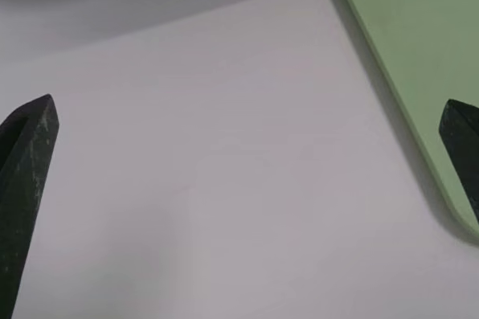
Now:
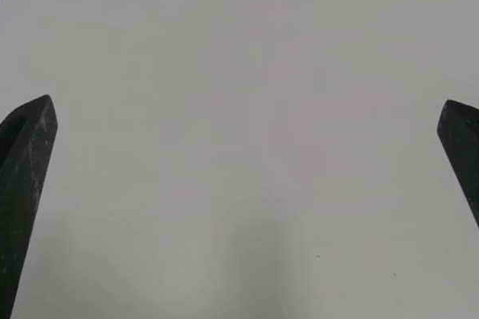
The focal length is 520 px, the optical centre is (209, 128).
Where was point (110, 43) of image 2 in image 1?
out of view
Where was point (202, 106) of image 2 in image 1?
out of view
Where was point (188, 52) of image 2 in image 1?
hidden
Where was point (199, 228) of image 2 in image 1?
out of view
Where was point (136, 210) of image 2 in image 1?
out of view
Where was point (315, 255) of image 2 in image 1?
out of view
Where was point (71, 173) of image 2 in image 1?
out of view
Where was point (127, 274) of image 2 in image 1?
out of view
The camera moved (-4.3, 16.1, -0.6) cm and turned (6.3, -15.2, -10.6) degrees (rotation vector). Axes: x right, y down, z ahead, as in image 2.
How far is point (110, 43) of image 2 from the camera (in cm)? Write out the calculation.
Match in image 1: out of view, so can't triangulate
Depth ≈ 34.7 cm
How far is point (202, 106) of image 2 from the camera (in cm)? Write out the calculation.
Match in image 1: out of view, so can't triangulate
Depth ≈ 29.8 cm
